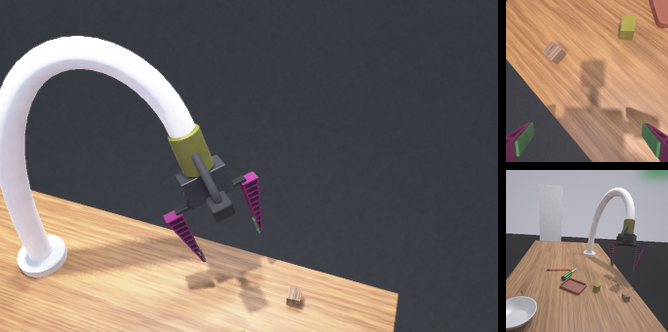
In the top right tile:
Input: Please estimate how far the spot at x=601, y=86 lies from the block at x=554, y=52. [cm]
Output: The distance is about 9.5 centimeters.
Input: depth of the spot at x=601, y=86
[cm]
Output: Maybe 21.3 centimeters.
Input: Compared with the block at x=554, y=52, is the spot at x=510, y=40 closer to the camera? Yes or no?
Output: no
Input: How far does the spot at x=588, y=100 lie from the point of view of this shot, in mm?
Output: It's 213 millimeters away.
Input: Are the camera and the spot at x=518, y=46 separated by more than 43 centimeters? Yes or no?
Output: no
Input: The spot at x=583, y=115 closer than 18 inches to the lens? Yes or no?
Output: yes
